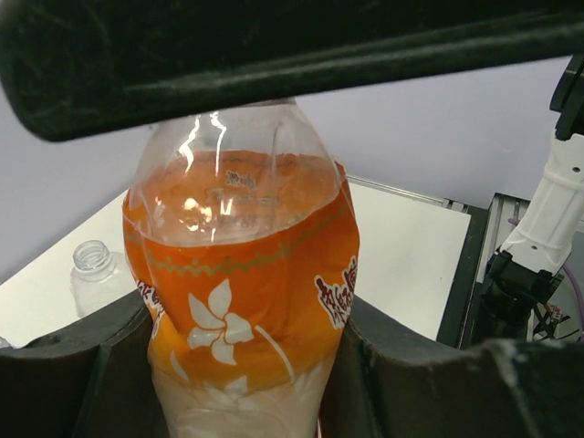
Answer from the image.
Checking: how far is the surface at (469, 264) from my camera right now in millimeters?
=> It's about 717 millimetres away.
What's the length of the vector from the surface at (251, 290) to the surface at (506, 261) in millimeters?
=> It's about 549 millimetres.
The surface at (251, 290) is how far from the camera in millimeters?
=> Its depth is about 68 millimetres.
